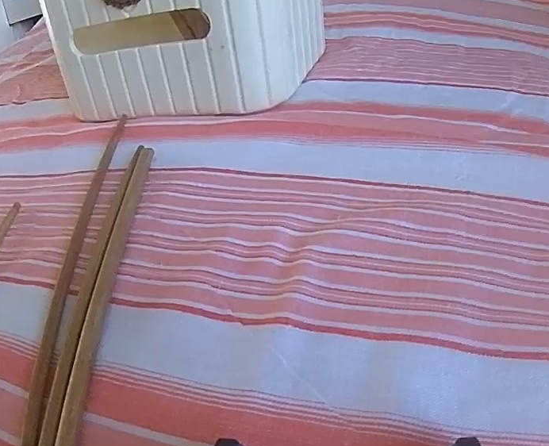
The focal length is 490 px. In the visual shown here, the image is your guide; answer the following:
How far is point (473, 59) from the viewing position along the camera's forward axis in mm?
306

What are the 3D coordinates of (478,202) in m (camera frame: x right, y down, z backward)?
(0.082, -0.010, -0.186)

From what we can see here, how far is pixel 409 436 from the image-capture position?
116mm

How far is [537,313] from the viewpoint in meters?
0.14

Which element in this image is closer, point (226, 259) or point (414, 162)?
point (226, 259)

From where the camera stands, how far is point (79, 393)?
14.3 centimetres

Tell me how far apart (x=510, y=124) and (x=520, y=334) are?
140 millimetres

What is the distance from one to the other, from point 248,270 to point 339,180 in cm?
6.1

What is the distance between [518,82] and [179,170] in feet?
0.68

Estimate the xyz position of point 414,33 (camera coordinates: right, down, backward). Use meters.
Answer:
(0.104, -0.154, -0.355)

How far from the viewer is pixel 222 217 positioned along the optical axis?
0.662ft

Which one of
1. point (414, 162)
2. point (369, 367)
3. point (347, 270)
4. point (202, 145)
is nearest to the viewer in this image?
point (369, 367)

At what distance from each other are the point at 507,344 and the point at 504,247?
1.77 inches

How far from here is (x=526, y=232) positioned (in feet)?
0.56

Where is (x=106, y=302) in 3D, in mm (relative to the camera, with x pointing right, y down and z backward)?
(-63, 27, -172)

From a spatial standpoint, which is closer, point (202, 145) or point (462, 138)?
point (462, 138)

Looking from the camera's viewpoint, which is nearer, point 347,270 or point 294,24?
point 347,270

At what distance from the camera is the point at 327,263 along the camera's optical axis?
0.563 ft

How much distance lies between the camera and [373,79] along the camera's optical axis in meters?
0.29

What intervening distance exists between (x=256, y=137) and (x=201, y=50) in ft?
0.20

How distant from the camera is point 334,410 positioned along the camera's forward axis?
0.414 feet

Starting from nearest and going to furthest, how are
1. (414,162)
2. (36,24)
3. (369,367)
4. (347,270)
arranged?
(369,367) < (347,270) < (414,162) < (36,24)

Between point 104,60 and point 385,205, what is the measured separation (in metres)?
0.20
